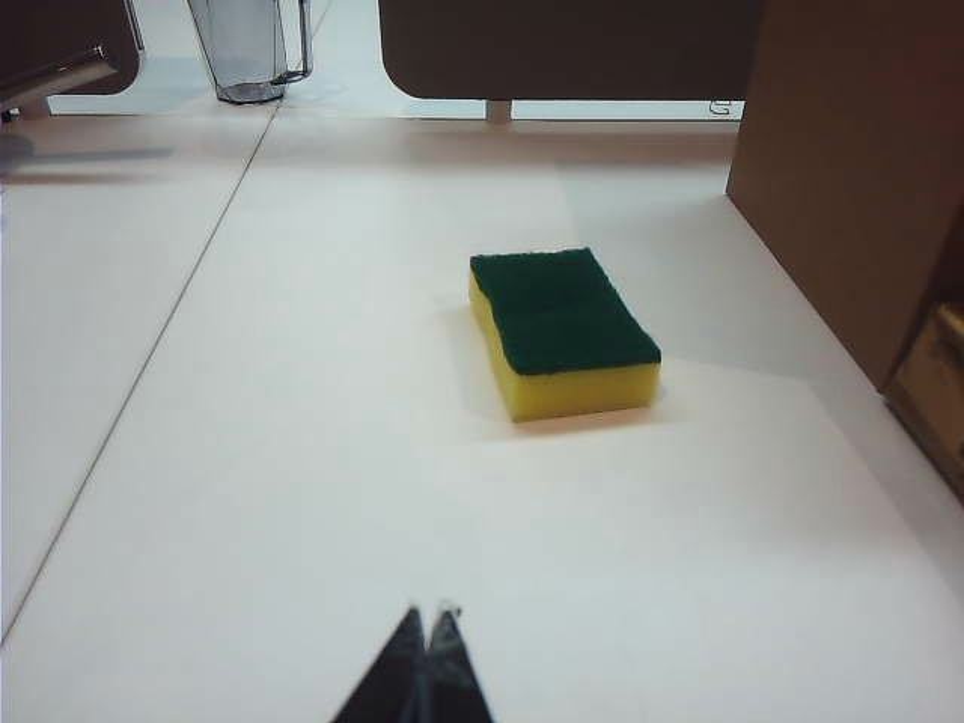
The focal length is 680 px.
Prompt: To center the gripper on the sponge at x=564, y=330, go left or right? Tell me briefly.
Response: The sponge at x=564, y=330? right.

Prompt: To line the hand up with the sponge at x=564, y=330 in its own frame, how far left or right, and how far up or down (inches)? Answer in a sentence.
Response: Shift 1.6 inches right and 2.4 inches down.

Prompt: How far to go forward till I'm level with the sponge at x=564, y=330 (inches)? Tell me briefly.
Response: Roughly 8.8 inches ahead of the tips.

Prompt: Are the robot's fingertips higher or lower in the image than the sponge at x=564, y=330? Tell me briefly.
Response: In the image, the robot's fingertips appear lower than the sponge at x=564, y=330.

